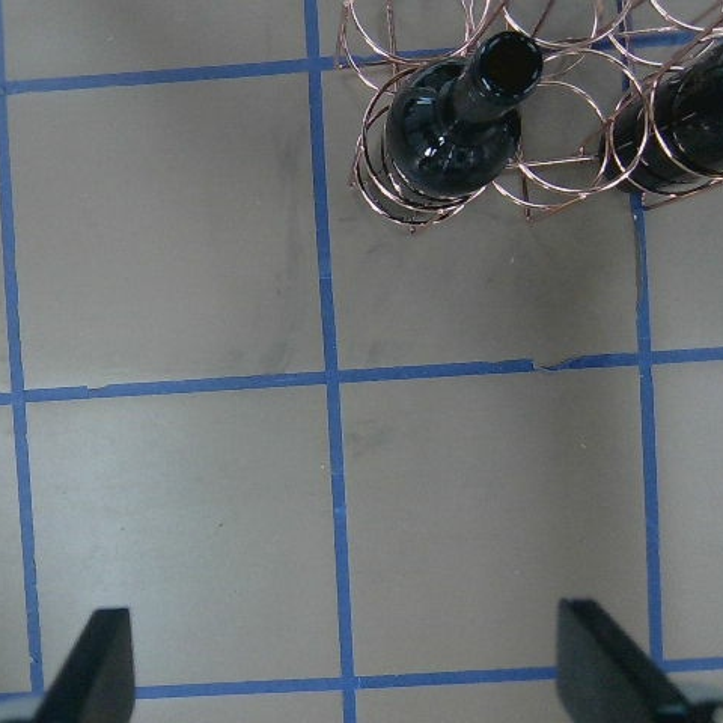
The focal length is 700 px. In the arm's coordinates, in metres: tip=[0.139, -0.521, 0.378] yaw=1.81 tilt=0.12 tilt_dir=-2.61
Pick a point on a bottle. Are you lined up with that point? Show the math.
Bottle: pixel (454, 131)
Where the gripper would land: (323, 449)
Error right in the image ≈ 0.065 m
Error up in the image ≈ 0.178 m
Image right, in the arm's axes = (cos(yaw), sin(yaw)) = (cos(1.81), sin(1.81)) = (-0.237, 0.972)
Image up, in the arm's axes = (-sin(yaw), cos(yaw)) = (-0.972, -0.237)
Move = error right * image right + error up * image up = 0.065 * (-0.237, 0.972) + 0.178 * (-0.972, -0.237) = (-0.188, 0.021) m
Goal = tip + move = (0.139, -0.521) + (-0.188, 0.021) = (-0.049, -0.500) m
Length of the move = sqrt((-0.188)^2 + 0.021^2) = 0.189 m
Lined up (within 0.02 m)? 0.189 >= 0.02, so no
